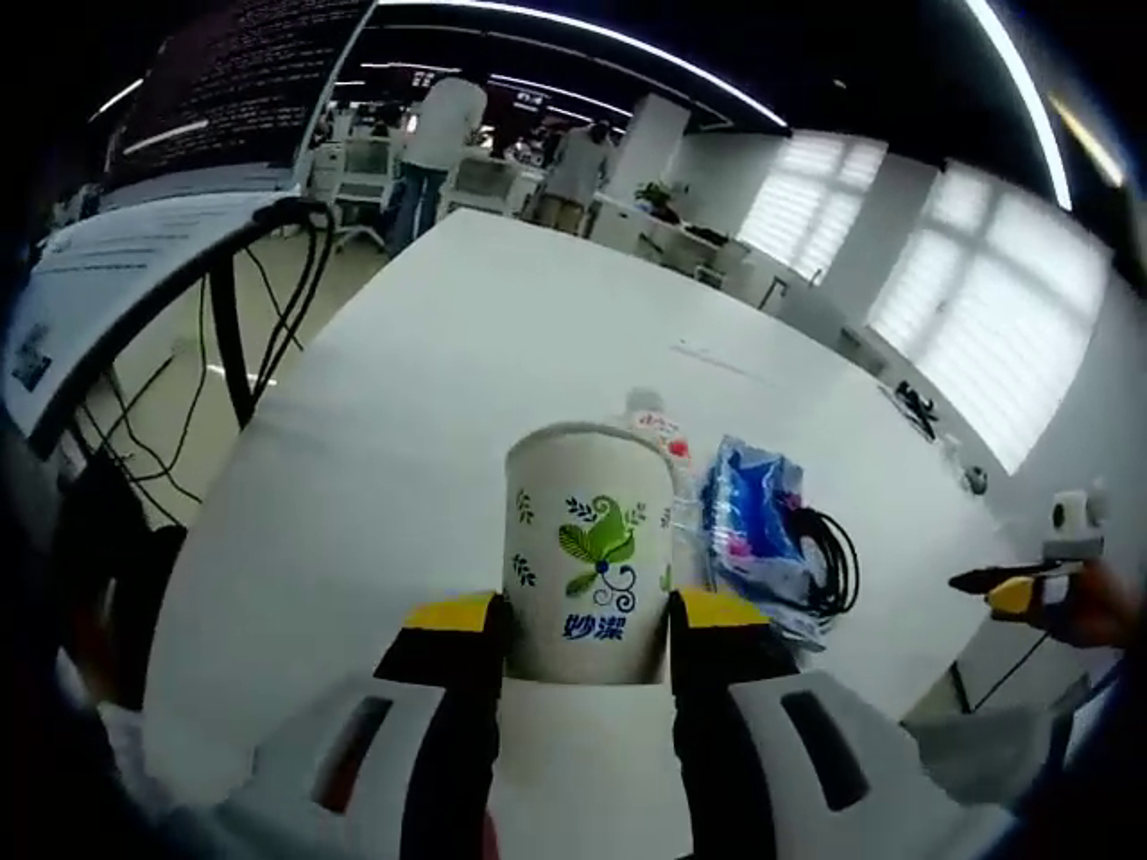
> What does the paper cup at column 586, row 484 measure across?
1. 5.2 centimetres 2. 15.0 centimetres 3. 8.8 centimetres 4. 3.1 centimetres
1. 5.2 centimetres
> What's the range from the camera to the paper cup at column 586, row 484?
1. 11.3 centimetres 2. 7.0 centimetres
1. 11.3 centimetres
